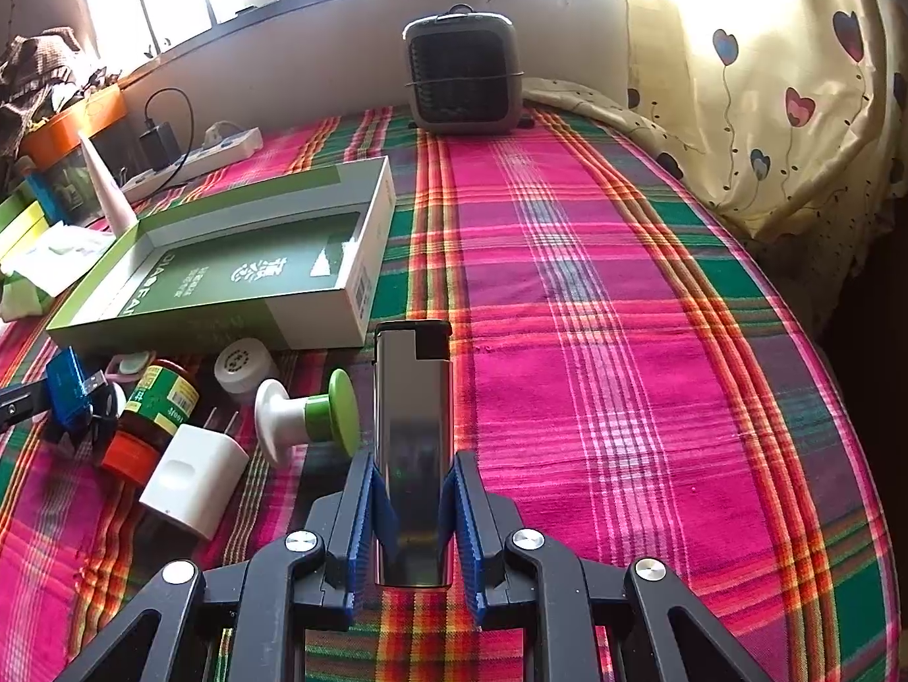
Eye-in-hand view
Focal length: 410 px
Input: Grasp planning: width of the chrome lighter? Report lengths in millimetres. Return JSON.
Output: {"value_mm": 21}
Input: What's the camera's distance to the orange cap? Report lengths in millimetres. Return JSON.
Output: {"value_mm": 136}
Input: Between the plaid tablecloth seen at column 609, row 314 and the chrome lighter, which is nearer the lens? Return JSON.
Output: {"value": "chrome lighter"}
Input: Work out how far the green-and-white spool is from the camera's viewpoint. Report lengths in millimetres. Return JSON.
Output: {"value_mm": 136}
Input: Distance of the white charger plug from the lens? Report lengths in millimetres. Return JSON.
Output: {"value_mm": 130}
